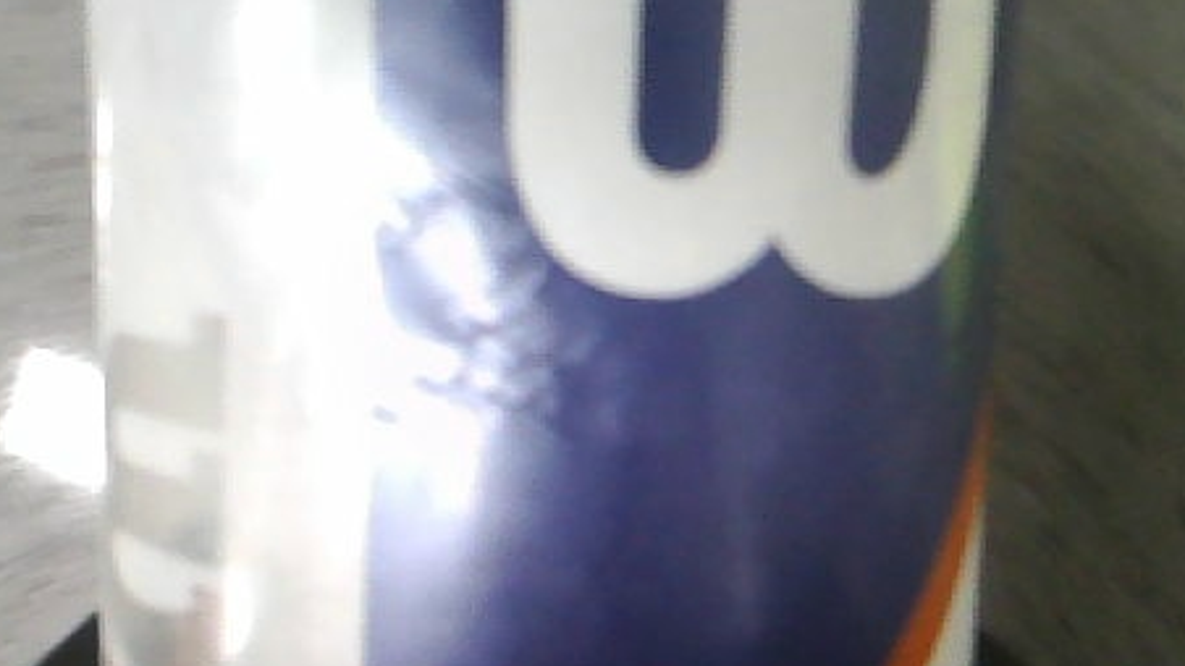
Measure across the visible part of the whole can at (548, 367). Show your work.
Actual span ≈ 6.1 cm
Endpoints: (106, 367), (987, 367)
Span in the image = 987 − 106 = 881 px
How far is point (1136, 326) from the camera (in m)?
0.179
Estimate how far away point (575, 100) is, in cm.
7.6
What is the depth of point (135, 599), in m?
0.086
